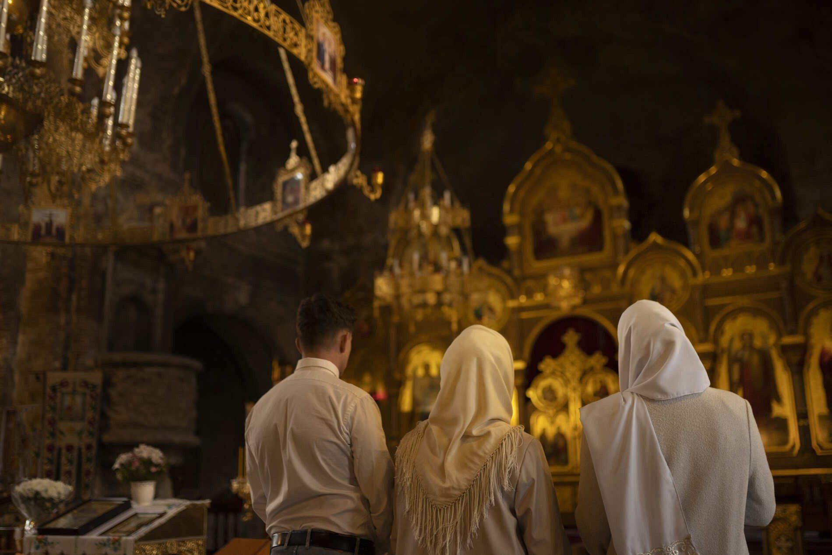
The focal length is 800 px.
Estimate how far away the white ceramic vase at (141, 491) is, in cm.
473.8
